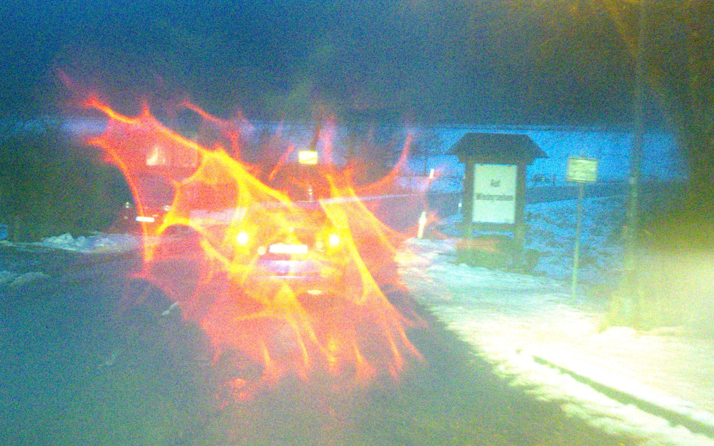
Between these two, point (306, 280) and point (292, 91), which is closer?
point (306, 280)

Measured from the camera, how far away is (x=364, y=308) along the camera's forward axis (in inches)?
714

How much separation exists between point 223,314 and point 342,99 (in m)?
51.3

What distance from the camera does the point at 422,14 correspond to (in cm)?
1880

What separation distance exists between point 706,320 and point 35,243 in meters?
17.9

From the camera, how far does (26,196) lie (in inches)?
1135

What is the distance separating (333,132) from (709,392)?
193 ft

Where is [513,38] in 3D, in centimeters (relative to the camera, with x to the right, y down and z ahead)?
(248, -290, 2091)

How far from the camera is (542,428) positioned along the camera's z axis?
29.7ft

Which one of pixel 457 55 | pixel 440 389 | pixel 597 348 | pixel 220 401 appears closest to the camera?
pixel 220 401

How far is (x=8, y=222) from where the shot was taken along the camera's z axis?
93.7ft

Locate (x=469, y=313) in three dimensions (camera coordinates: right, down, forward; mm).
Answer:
(1514, 1208, 17813)

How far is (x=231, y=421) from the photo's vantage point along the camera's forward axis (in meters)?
9.28

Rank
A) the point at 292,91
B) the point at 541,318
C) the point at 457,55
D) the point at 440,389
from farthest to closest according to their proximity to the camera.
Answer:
the point at 292,91 > the point at 457,55 > the point at 541,318 > the point at 440,389

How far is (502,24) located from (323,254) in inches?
195

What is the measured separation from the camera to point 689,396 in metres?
9.67

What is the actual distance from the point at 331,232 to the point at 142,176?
23350 mm

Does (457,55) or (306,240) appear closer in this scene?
(306,240)

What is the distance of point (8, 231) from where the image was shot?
94.0 ft

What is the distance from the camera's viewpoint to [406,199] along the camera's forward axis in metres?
43.4

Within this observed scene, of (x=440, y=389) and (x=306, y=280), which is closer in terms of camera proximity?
(x=440, y=389)

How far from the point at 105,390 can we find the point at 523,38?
40.1ft

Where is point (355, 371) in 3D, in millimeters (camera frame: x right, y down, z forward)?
(-16, 1338, 12032)
